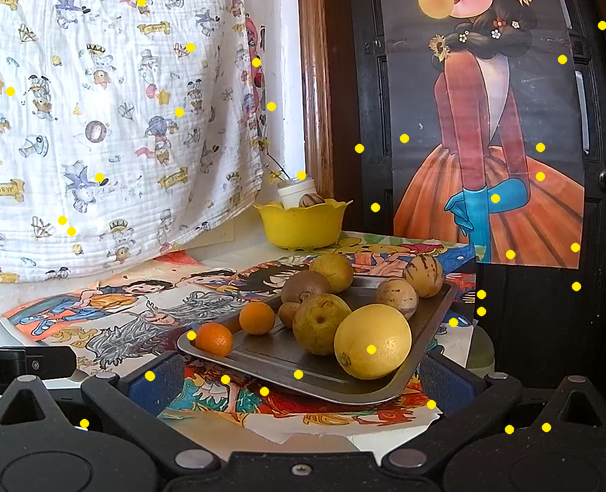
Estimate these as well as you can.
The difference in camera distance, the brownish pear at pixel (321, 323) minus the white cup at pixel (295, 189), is -48.6 cm.
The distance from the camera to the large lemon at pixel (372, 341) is 23.6 cm.
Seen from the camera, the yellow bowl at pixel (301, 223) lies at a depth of 73.9 cm.
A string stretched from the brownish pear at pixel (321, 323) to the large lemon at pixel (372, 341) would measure 5.2 cm.
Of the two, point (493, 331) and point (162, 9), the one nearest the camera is point (162, 9).
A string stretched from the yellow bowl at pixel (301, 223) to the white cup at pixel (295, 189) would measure 7.8 cm.
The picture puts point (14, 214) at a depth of 36.0 cm.
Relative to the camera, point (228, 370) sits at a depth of 27.8 cm.
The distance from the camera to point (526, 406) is 7.2 cm.
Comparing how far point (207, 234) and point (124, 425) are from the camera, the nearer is point (124, 425).
